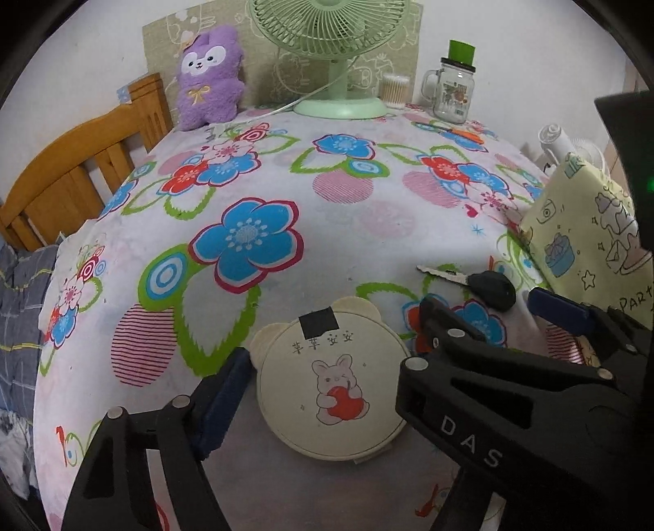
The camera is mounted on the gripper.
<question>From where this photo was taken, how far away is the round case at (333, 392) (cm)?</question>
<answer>10.3 cm.</answer>
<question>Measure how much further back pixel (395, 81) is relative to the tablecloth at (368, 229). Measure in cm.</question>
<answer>18.6 cm.</answer>
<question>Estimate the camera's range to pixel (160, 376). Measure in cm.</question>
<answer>11.2 cm.</answer>
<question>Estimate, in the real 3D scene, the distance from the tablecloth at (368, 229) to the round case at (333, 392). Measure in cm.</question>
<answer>11.9 cm.</answer>
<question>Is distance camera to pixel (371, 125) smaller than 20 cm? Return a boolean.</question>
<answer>False</answer>
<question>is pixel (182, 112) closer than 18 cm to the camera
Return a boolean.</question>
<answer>False</answer>
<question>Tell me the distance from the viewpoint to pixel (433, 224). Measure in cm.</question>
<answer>18.5 cm.</answer>
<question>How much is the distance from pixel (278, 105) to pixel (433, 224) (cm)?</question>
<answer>42.9 cm.</answer>
